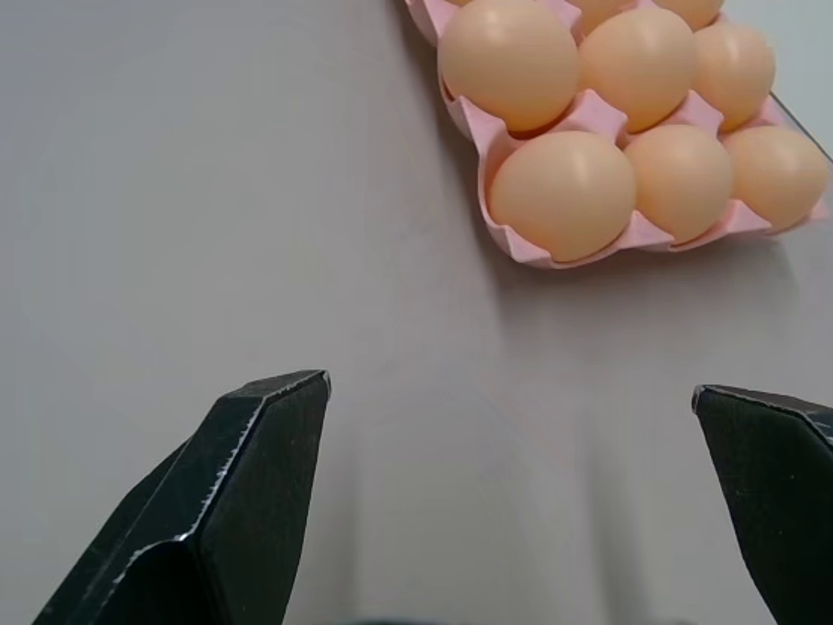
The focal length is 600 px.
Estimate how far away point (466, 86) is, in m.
0.183
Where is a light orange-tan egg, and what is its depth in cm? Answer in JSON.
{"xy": [779, 166], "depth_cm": 20.5}
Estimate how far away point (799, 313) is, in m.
0.232
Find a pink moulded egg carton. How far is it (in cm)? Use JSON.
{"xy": [590, 113], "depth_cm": 19.4}
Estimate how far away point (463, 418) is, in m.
0.173
